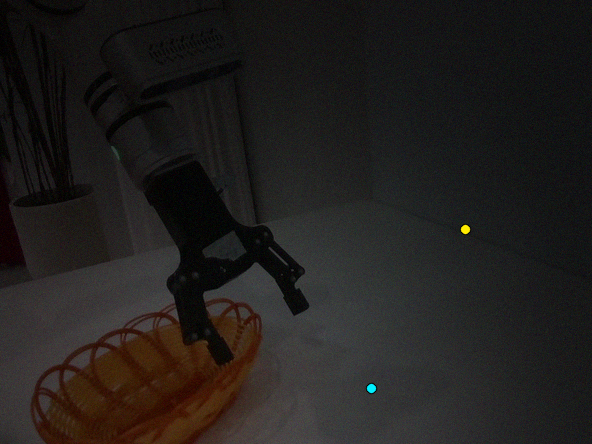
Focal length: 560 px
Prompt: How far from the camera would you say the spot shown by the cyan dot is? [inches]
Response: About 15.7 inches

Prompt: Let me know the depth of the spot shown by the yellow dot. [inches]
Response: About 26.4 inches

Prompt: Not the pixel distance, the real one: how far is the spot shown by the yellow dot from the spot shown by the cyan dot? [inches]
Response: About 12.9 inches

